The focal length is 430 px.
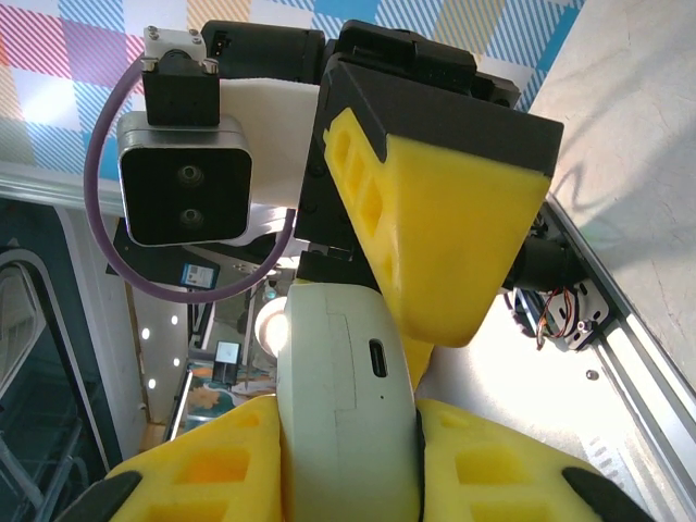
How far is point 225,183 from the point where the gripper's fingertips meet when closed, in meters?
0.091

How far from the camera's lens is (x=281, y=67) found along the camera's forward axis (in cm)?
19.7

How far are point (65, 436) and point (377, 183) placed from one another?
18.892 ft

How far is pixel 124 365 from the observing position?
4.996m

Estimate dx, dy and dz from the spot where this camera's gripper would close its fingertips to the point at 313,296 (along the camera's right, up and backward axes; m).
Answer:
(-0.008, 0.028, -0.001)

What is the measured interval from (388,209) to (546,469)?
0.051 m

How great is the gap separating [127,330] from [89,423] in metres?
1.079

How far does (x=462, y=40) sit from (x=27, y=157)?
758 mm

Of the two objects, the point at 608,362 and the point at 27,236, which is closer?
the point at 608,362

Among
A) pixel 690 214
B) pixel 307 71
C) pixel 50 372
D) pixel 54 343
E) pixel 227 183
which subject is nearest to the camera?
pixel 227 183

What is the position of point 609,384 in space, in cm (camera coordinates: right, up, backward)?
(25.8, -11.8, -41.0)

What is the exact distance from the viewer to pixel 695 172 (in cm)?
35.9

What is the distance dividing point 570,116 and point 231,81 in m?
0.518

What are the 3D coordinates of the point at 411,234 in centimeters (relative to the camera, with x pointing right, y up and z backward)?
(1.3, 0.5, -8.3)

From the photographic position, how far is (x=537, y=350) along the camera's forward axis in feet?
1.710

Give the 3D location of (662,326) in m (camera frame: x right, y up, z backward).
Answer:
(0.276, -0.056, -0.365)

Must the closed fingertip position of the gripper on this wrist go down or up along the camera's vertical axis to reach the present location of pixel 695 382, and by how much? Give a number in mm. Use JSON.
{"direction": "down", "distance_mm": 59}

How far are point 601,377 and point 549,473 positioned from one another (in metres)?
0.433

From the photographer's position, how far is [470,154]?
0.083 m

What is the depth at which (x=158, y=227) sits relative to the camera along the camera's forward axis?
0.149 meters

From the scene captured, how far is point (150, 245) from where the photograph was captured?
0.501ft

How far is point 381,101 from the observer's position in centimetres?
9.4

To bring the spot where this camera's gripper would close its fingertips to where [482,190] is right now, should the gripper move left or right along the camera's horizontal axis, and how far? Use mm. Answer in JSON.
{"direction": "right", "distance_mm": 26}

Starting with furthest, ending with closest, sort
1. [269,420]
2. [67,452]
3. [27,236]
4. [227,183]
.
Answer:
[67,452]
[27,236]
[227,183]
[269,420]

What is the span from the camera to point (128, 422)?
5.385m

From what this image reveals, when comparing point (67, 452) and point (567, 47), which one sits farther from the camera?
point (67, 452)

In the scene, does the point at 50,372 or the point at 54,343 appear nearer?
the point at 54,343
